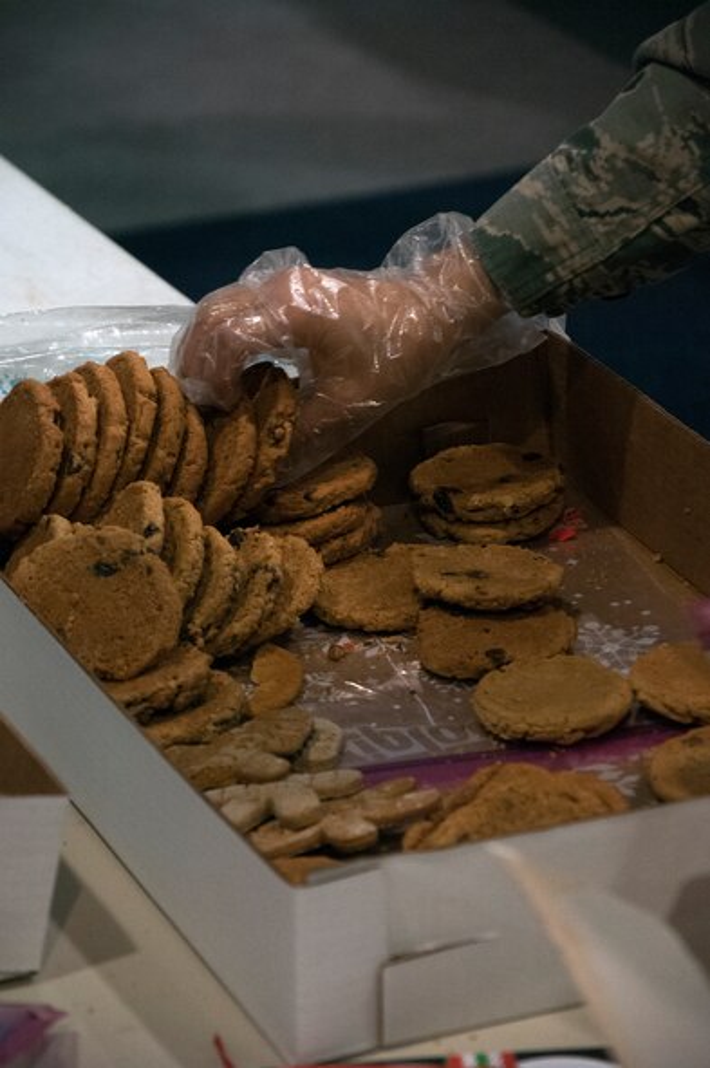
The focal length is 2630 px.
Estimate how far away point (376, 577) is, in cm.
132.4
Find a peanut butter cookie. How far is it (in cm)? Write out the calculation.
Position in the image: (103, 599)
Opposite edges: (35, 550), (174, 647)
Size in the image = √((174 - 35)² + (647 - 550)²) = 169 px
True size ≈ 7.6 cm
Distance from the camera = focal length × true size / size in the image = 2630 × 7.6 / 169 = 118.3 cm
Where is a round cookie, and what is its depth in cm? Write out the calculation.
Position in the image: (515, 805)
Opposite edges: (405, 833), (615, 786)
Size in the image = √((615 - 405)² + (833 - 786)²) = 215 px
True size ≈ 8.7 cm
Distance from the camera = focal length × true size / size in the image = 2630 × 8.7 / 215 = 106.4 cm
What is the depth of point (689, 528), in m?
1.339
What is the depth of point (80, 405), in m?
1.290
